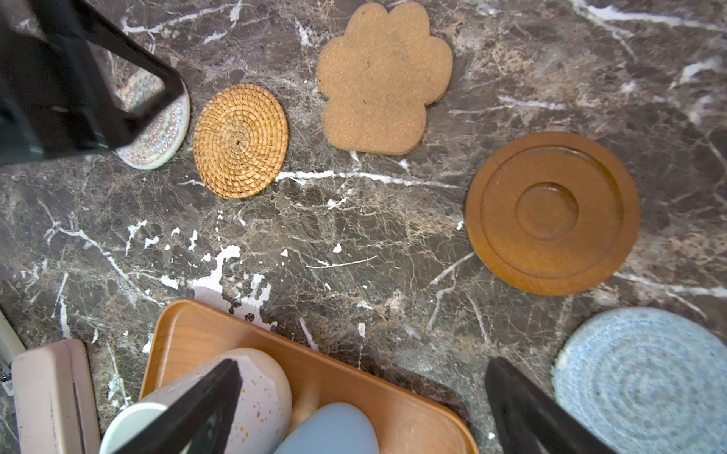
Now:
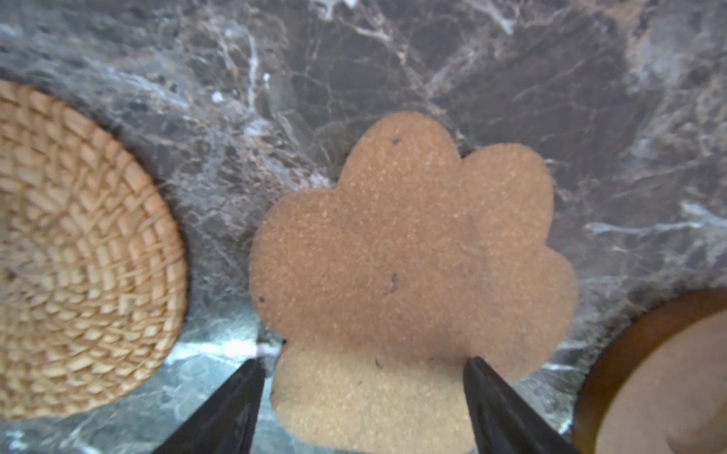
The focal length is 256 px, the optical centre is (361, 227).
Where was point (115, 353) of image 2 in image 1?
[262, 169]
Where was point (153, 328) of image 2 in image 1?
[275, 159]
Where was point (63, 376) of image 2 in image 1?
[244, 179]
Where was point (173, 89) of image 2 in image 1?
[293, 79]
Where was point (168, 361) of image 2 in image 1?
[276, 179]
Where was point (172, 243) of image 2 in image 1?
[286, 127]
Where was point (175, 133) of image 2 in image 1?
[291, 93]
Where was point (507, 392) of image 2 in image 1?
on the gripper
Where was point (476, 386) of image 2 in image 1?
on the gripper
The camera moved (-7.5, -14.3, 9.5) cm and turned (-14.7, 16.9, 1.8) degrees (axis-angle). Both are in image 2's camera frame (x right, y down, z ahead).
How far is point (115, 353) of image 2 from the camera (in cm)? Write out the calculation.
Same point in image 1: (262, 169)
Lens distortion: small, but non-square pixels can throw off triangulation
Depth ≈ 8.9 cm
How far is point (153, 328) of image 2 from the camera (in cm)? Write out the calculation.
Same point in image 1: (275, 159)
Lens distortion: small
With the camera's turn undone = (275, 159) rotated by (14.7, -16.9, -1.8) degrees = (156, 66)
Disparity in y = 66 − 328 = -262 px
Pixels from centre = 66 − 227 = -161 px
Depth = (focal length × move down − pixels from centre × move ahead) ÷ disparity = (256 × (-14.3) − (-161) × 9.5) ÷ (-262) = (-3660.8 − (-1529.5)) ÷ (-262) = -2131.3 ÷ (-262) = 8.1 cm
